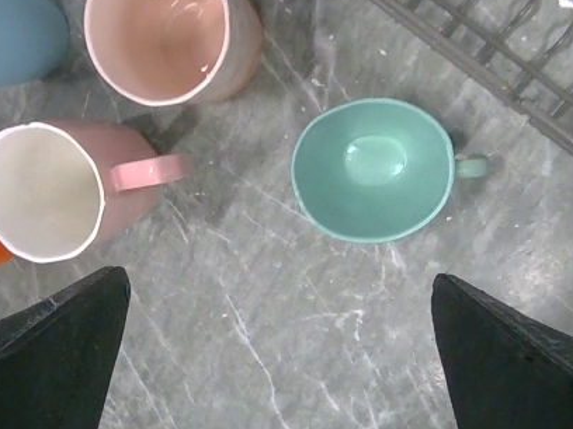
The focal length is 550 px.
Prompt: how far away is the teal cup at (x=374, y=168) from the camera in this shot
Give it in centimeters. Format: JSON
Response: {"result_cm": 38.1}

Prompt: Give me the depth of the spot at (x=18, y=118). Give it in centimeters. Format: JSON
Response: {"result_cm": 43.3}

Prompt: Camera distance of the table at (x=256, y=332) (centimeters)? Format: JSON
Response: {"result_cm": 42.7}

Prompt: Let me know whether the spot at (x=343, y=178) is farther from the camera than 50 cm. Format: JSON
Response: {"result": false}

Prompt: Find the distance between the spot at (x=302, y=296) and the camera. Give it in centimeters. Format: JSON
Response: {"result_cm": 41.3}

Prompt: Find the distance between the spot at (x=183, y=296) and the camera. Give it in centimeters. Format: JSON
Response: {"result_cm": 43.4}

